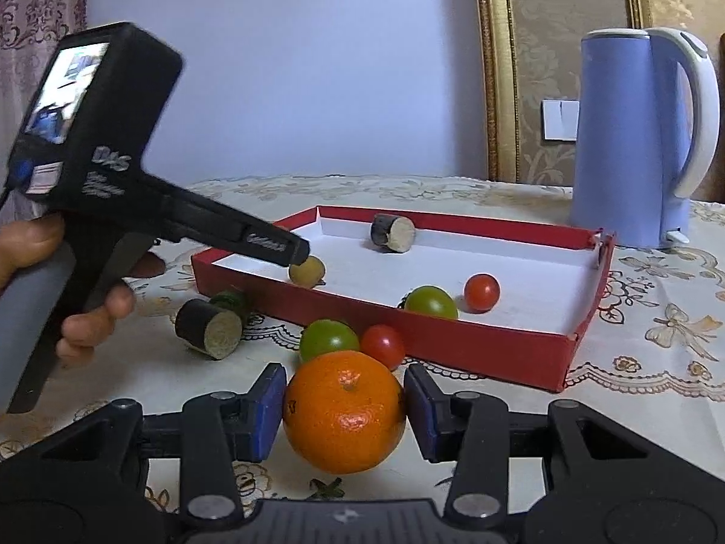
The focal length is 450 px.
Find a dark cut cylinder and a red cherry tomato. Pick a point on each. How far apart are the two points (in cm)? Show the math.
Dark cut cylinder: pixel (210, 330), depth ≈ 28.1 cm
Red cherry tomato: pixel (482, 292), depth ≈ 30.8 cm
Offset across the image ≈ 18.5 cm
Depth offset = 30.8 - 28.1 = 2.7 cm
Straight-line distance = √(offset across the image² + depth offset²) = √(18.5² + 2.7²) = 18.7 cm
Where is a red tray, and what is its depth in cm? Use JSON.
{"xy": [549, 270], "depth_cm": 36.4}
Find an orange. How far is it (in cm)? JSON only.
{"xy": [344, 415], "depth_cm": 11.9}
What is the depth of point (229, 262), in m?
0.426
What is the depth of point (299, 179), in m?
0.896
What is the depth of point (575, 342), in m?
0.212
